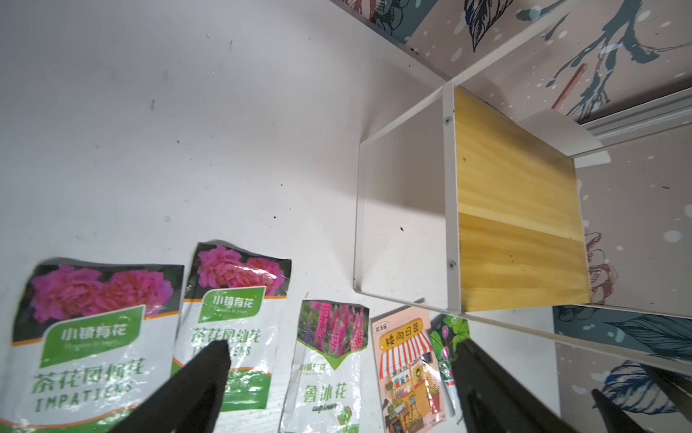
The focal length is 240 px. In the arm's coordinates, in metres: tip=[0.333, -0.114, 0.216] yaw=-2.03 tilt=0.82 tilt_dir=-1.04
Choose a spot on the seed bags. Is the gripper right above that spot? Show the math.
Seed bags: at (232, 300)
Spot straight below the gripper: (249, 293)
Error right in the picture: about -0.017 m
Error up in the picture: about -0.005 m
Picture right, in the arm's axes = (cos(yaw), sin(yaw)) = (cos(-2.03), sin(-2.03)) = (-0.443, -0.896)
Picture up, in the arm's axes = (-sin(yaw), cos(yaw)) = (0.896, -0.443)
Move = error right * picture right + error up * picture up = -0.017 * (-0.443, -0.896) + (-0.005) * (0.896, -0.443) = (0.003, 0.017) m
Goal = tip + move = (0.333, -0.114) + (0.003, 0.017) = (0.336, -0.097) m
Distance to move = sqrt(0.003^2 + 0.017^2) = 0.017 m
Lined up (within 0.02 m)? 0.017 < 0.02, so yes
